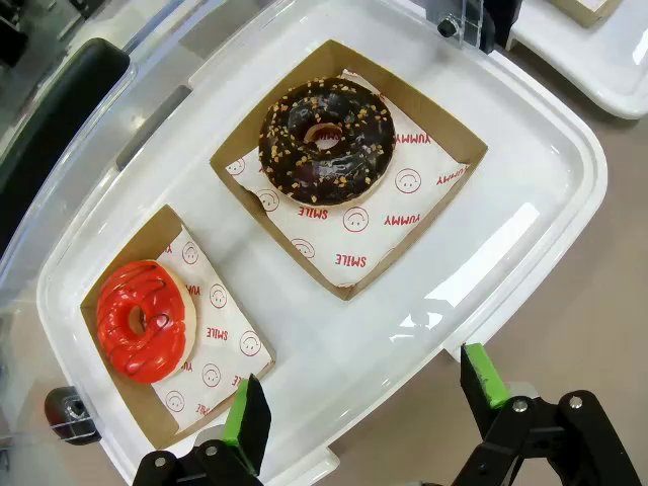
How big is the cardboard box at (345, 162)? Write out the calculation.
True size ≈ 13.8 cm
Endpoints: (275, 239), (413, 88)
Size in the image = √((413 - 275)² + (239 - 88)²) = 205 px
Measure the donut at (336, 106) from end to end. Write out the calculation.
True size ≈ 8.8 cm
Endpoints: (259, 141), (394, 141)
Size in the image = 394 - 259 = 135 px
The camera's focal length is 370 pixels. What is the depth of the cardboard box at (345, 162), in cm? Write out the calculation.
Depth = focal length · true size / size in the image = 370 · 13.8 / 205 = 24.9 cm
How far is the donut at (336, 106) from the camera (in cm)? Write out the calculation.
Depth = focal length · true size / size in the image = 370 · 8.8 / 135 = 24.1 cm
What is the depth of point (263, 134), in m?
0.235
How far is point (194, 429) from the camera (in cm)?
24.6
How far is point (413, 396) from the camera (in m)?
0.227
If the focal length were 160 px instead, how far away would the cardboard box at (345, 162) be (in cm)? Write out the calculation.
Depth = focal length · true size / size in the image = 160 · 13.8 / 205 = 10.8 cm
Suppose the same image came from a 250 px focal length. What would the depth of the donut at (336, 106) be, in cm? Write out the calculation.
Depth = focal length · true size / size in the image = 250 · 8.8 / 135 = 16.3 cm
